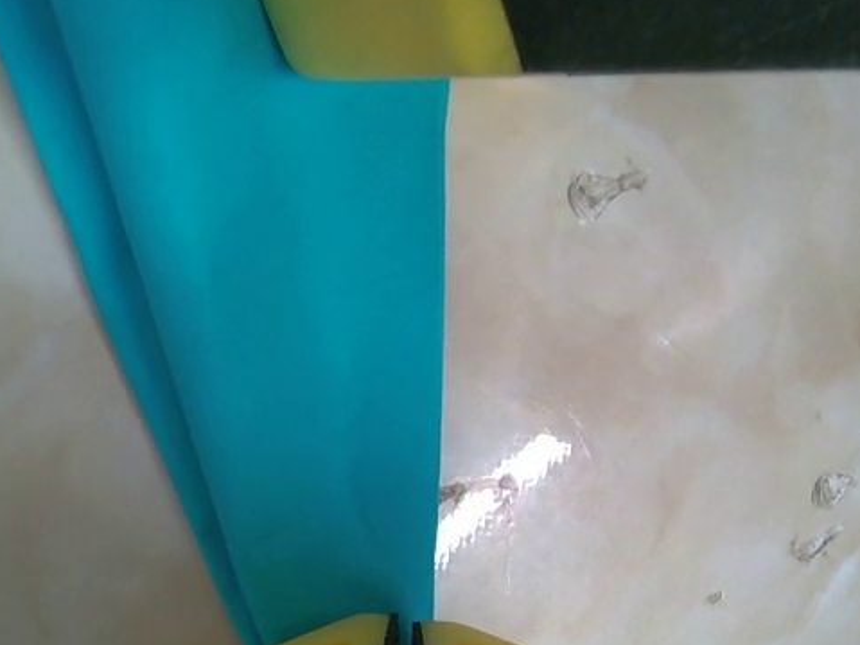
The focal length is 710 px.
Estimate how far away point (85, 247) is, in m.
0.080
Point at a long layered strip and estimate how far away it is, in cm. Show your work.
Pixel: (306, 320)
Edge pixels: (111, 338), (444, 209)
Apparent size = sqrt((444 - 111)^2 + (338 - 209)^2) = 357 px
Physical size: about 4.6 cm
Distance = focal length * physical size / apparent size = 710 * 4.6 / 357 = 9.1 cm
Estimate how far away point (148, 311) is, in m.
0.084
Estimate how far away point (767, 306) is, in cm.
11.9
